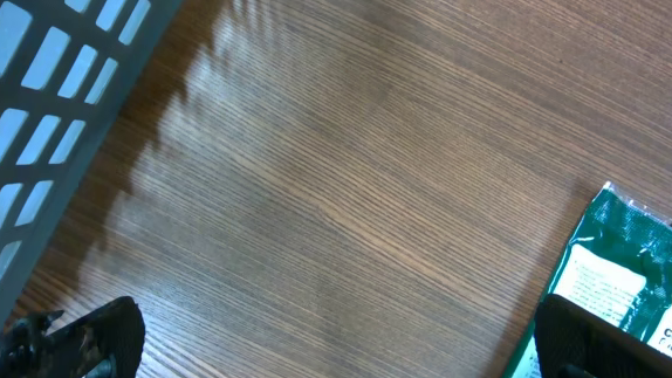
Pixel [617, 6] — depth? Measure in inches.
About 10 in from the camera.

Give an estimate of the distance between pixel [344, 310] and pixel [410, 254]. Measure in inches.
About 2 in, straight-line.

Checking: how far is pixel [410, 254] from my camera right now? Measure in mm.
Depth: 254 mm.

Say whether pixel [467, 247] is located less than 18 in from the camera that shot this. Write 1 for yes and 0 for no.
1

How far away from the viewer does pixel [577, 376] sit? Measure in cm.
Close to 8 cm.

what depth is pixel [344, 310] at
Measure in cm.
About 25 cm from the camera.

